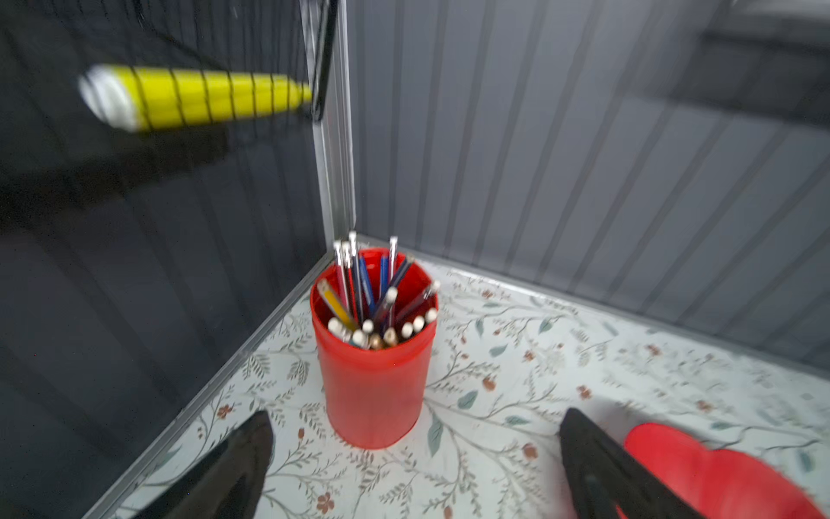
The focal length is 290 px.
1. Pretend the robot grabs the red pen cup at (x=373, y=382) and brings it to the red bowl at (x=727, y=485). Does the gripper carry it left or right in the frame?
right
2. In image coordinates, must the red bowl at (x=727, y=485) move up or down to reach the red pen cup at (x=373, y=382)?
up
